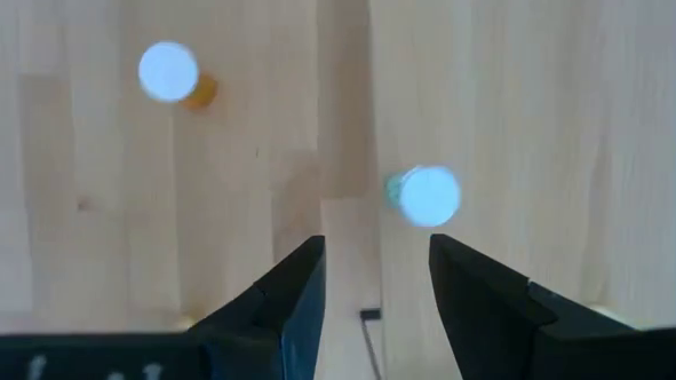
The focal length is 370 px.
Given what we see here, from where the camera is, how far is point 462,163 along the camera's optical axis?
227 millimetres

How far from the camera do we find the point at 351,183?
371 millimetres

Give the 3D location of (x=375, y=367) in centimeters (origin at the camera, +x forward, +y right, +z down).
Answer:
(37.8, 3.9, 18.3)

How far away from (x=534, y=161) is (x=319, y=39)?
0.232 metres

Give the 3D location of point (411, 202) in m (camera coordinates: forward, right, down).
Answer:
(0.168, 0.033, 0.005)

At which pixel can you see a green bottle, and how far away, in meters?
[426, 197], 0.168 meters

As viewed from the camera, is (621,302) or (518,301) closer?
(518,301)

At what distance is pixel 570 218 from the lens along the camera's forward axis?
0.231 metres

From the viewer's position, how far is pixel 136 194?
1.186 ft

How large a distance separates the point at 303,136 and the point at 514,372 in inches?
12.59

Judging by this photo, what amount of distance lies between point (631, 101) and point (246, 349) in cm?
27.6

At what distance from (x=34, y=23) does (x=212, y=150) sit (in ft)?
0.655

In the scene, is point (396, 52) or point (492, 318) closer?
point (492, 318)

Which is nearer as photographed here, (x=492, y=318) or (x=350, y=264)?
(x=492, y=318)

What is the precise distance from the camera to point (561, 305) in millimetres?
65

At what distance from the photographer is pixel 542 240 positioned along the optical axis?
9.09 inches

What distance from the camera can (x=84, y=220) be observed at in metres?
0.360

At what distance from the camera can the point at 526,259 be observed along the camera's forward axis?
0.231 metres
